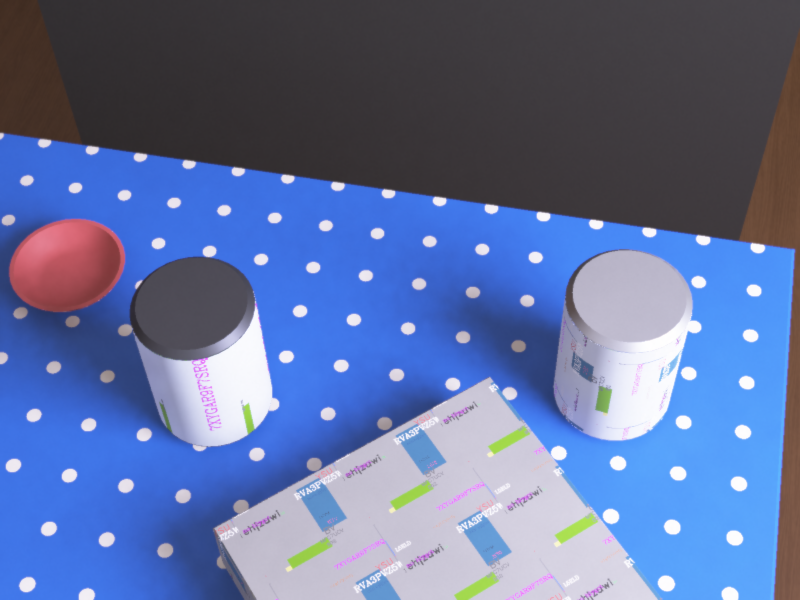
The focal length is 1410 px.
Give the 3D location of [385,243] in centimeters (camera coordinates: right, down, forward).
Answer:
(-1.0, -4.0, 98.4)

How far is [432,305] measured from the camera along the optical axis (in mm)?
953

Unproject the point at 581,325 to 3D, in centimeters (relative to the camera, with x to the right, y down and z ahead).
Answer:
(10.5, 1.5, 81.1)

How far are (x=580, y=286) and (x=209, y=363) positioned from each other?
8.69 inches

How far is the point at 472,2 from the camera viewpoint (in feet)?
4.258

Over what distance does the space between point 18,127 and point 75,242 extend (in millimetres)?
1382

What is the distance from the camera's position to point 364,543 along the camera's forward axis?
2.625 ft

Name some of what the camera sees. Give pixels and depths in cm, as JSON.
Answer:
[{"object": "bowl", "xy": [67, 265], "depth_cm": 97.4}]

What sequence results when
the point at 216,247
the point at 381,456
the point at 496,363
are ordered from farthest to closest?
the point at 216,247
the point at 496,363
the point at 381,456

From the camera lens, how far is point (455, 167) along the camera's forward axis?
1493mm

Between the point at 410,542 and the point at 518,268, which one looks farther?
the point at 518,268

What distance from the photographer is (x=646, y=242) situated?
98.0 cm

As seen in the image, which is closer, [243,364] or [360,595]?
[360,595]

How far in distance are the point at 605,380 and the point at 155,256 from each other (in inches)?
13.31

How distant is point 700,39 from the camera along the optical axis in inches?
50.29

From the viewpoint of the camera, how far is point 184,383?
32.59 inches

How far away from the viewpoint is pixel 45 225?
3.206 ft

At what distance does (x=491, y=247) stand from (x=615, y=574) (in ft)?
0.910
